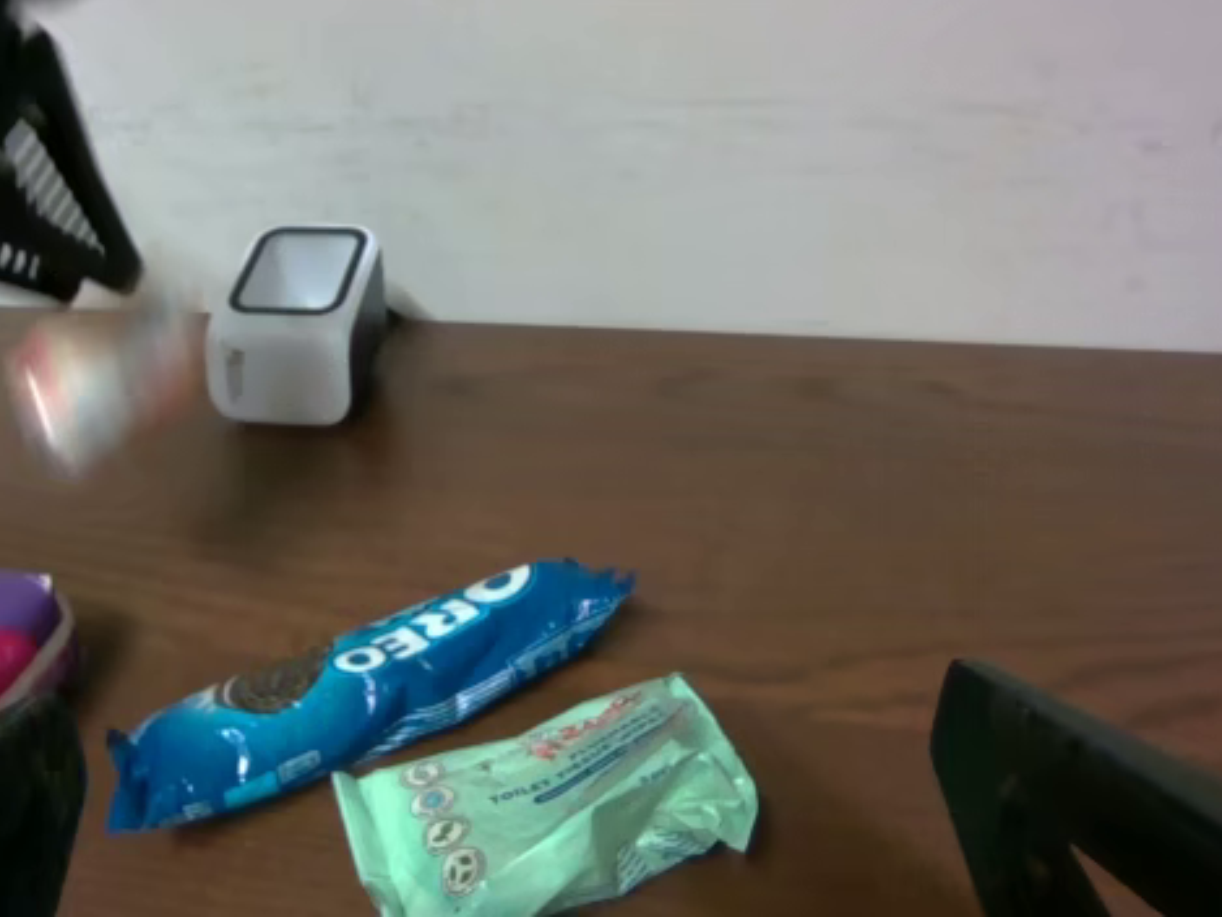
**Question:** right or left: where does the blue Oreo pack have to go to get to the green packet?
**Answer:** right

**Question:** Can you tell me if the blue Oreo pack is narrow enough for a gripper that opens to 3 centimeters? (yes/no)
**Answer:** no

